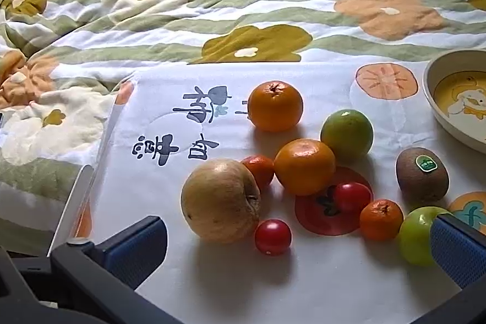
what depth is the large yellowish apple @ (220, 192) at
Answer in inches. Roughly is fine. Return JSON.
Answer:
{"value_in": 13}
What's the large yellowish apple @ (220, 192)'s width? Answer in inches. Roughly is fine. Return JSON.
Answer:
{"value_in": 3}
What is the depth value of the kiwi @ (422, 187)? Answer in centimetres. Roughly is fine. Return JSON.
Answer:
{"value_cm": 37}
